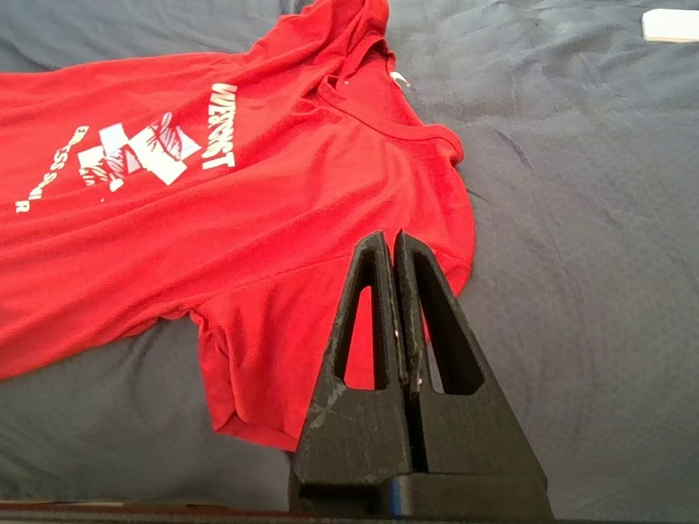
<question>What depth would a depth sensor at the camera report for the spot at pixel column 114, row 49?</question>
<answer>18.3 inches</answer>
<question>what depth is the spot at pixel column 28, row 217 at</question>
<answer>12.9 inches</answer>
<question>How far is the spot at pixel column 577, row 416 from where the picture was taken?</question>
<answer>7.9 inches</answer>
